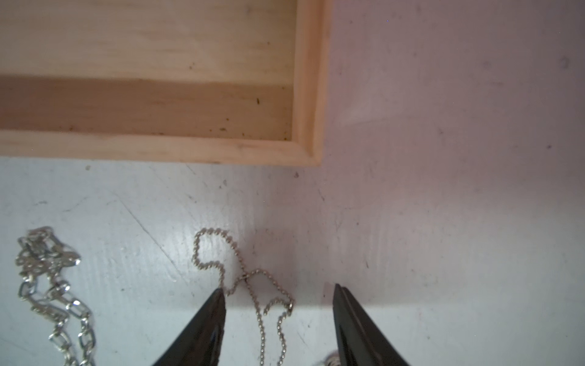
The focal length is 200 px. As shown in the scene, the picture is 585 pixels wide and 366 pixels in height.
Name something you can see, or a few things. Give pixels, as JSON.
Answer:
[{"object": "ball-chain necklace", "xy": [243, 275]}]

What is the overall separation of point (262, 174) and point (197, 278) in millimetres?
64

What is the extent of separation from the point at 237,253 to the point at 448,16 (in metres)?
0.142

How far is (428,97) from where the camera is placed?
0.095 metres

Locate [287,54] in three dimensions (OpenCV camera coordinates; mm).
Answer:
(2, -50, 87)

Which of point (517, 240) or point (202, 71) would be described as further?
point (517, 240)

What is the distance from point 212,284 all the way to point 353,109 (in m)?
0.111

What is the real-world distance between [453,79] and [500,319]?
0.130 metres

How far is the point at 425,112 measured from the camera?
97mm

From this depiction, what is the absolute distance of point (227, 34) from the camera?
86 millimetres

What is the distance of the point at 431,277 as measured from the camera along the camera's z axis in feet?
0.371

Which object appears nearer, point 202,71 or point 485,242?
point 202,71

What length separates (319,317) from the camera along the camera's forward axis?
117 millimetres

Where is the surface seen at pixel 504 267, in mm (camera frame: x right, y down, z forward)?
(122, 44, 113)

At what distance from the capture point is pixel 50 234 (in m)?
0.105

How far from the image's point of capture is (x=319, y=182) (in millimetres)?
102

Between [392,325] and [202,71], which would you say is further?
[392,325]

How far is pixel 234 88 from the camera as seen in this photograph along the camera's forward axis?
0.294 ft
